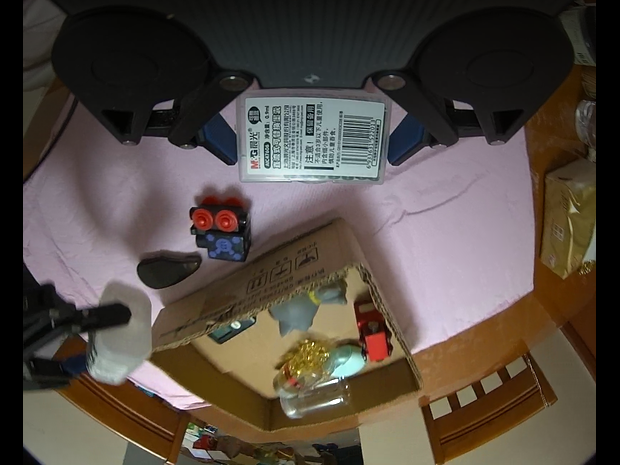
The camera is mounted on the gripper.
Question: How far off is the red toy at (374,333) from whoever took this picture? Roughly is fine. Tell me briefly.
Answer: Depth: 23 centimetres.

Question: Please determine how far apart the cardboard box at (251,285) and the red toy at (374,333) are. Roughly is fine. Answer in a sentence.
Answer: The distance is about 12 centimetres.

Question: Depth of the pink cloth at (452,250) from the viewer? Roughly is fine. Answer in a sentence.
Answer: That's 26 centimetres.

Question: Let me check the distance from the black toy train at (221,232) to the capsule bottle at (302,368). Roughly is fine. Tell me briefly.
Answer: approx 18 centimetres

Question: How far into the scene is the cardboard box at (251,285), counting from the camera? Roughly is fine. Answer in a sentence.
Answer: It's 22 centimetres away.

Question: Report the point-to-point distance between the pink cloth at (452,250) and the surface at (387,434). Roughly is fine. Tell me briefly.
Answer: About 201 centimetres, straight-line.

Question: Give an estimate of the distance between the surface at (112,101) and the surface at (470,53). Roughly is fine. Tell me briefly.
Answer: Around 9 centimetres, point to point.

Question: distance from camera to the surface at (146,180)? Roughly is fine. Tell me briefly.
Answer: 22 centimetres from the camera.

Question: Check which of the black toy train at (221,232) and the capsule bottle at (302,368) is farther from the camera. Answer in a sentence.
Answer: That's the capsule bottle.

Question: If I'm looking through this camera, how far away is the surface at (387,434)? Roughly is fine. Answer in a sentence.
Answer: I'd estimate 152 centimetres.

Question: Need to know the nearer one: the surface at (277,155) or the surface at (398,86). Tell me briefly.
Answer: the surface at (398,86)

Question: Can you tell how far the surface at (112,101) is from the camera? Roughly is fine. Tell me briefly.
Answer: Somewhere near 5 centimetres.

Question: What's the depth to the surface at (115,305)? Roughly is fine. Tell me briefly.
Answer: Roughly 14 centimetres.

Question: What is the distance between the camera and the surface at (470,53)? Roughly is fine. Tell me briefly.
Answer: Approximately 4 centimetres.

